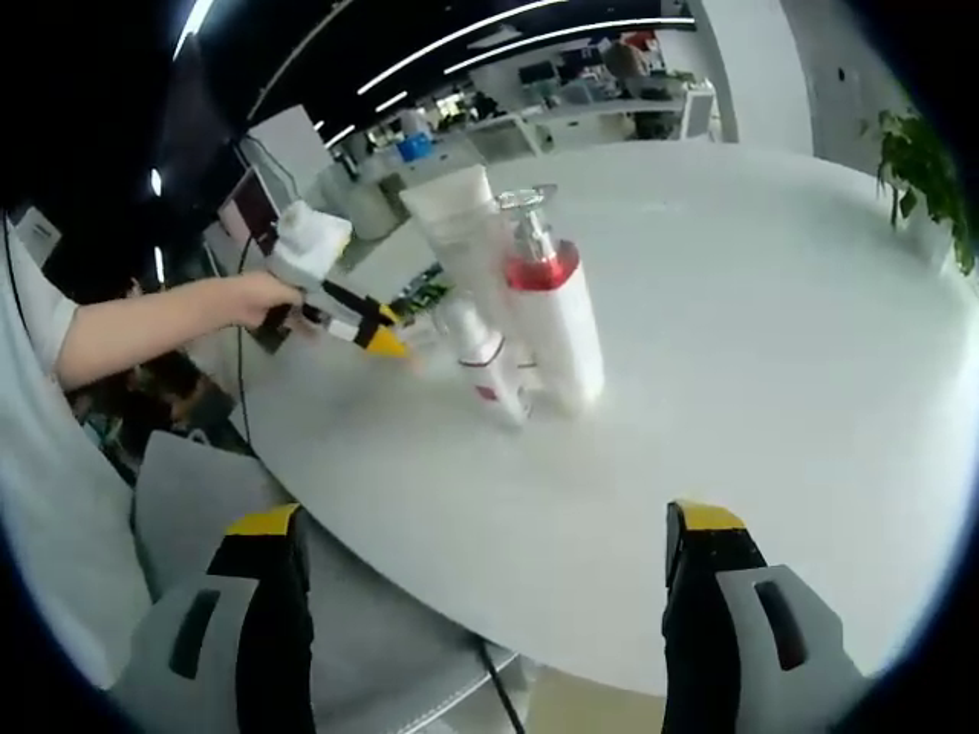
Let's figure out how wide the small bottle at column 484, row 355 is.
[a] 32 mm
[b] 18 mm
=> a
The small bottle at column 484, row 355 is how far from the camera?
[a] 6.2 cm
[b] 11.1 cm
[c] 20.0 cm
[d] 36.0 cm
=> c
